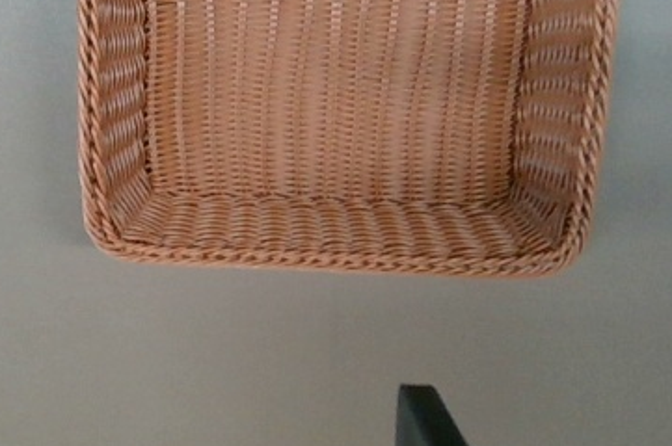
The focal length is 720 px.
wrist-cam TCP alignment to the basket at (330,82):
right by 8.3 cm, up by 8.0 cm
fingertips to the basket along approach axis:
37.6 cm
